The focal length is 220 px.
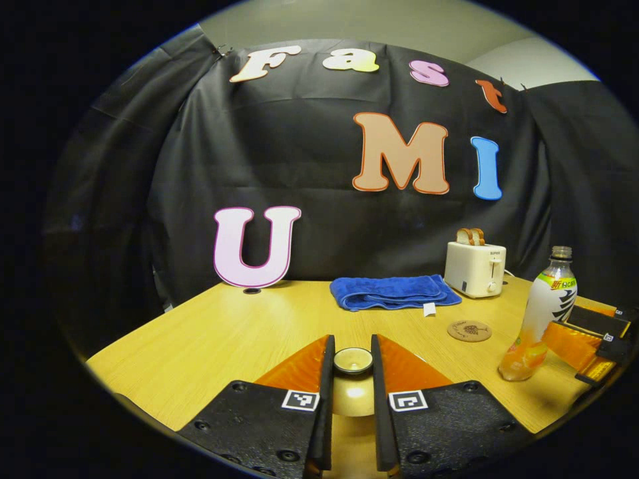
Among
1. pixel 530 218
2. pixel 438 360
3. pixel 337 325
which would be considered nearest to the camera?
pixel 438 360

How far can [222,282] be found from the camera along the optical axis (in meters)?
0.66

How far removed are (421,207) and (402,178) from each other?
0.428 ft

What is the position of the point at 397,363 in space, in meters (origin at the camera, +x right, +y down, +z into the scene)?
(0.042, 0.083, 0.098)

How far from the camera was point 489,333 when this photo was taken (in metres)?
0.24

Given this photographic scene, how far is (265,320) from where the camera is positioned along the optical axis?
39.3cm

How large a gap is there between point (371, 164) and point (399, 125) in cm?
20.8

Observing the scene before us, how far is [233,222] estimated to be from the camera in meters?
0.67

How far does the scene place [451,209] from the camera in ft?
2.10

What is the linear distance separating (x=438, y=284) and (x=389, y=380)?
0.58m

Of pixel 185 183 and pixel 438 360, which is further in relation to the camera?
pixel 185 183

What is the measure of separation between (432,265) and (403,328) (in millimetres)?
423

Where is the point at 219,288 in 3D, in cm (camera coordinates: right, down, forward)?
(-31.5, 16.5, 59.4)

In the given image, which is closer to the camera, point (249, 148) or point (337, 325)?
point (337, 325)

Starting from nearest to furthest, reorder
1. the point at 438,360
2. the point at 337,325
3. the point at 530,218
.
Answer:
the point at 438,360, the point at 337,325, the point at 530,218

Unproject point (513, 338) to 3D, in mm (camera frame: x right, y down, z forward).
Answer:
(315, 192, 204)

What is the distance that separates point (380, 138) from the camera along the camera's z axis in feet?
2.01

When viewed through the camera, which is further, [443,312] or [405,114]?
[405,114]

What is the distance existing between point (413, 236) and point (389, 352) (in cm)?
62.7

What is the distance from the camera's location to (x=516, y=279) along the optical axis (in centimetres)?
52.4

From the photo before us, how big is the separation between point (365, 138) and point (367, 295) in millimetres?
544

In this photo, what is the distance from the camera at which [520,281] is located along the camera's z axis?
19.97 inches

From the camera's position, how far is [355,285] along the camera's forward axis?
535 millimetres
